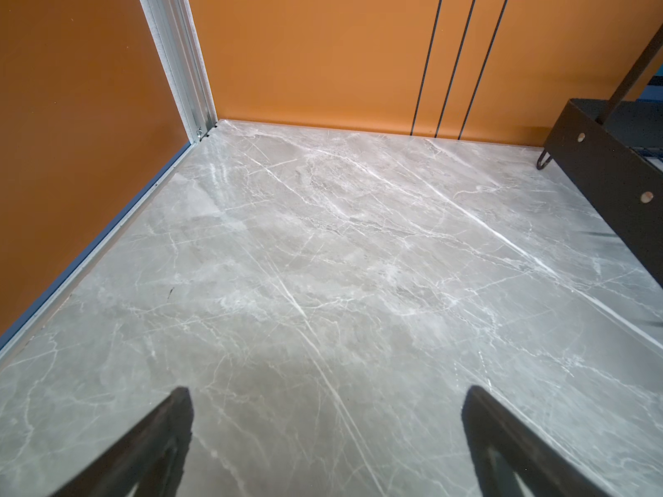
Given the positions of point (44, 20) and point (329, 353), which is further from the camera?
point (44, 20)

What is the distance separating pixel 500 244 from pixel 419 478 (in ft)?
0.648

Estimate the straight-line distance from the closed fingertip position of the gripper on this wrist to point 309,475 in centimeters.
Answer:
8.3

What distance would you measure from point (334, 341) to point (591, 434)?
0.517ft

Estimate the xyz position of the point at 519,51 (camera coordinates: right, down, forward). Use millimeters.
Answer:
(235, -232, 345)

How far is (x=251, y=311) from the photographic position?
0.683ft

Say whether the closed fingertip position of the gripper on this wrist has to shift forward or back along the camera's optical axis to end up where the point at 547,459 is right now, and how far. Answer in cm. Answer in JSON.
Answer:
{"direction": "back", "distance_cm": 3.0}

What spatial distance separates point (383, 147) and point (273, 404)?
0.315 metres

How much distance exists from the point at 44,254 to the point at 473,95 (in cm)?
51.7

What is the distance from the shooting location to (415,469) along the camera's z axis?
0.495ft

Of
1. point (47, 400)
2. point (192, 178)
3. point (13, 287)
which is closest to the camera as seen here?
point (47, 400)

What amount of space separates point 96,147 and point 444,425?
1.278 ft

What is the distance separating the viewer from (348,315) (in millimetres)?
209

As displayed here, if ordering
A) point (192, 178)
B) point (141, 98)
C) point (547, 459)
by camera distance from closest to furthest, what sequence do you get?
point (547, 459) < point (192, 178) < point (141, 98)

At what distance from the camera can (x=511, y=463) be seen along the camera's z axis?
0.075 meters

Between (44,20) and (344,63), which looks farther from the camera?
(344,63)

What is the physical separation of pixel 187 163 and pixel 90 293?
0.178m

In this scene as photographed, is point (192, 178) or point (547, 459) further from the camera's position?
point (192, 178)

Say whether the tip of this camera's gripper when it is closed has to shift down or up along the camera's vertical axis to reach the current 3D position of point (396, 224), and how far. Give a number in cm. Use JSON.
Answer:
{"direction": "up", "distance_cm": 7.2}

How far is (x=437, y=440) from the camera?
0.523 feet

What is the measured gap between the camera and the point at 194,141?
17.27 inches

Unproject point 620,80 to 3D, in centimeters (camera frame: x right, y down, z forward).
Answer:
(36.7, -19.9, 35.0)

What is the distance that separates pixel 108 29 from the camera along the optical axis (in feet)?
0.965

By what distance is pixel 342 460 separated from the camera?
0.501 ft

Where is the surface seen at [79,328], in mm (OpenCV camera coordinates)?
(-179, 53, 198)

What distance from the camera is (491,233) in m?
0.270

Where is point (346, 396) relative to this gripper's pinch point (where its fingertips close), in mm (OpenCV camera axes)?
(9, 36, 77)
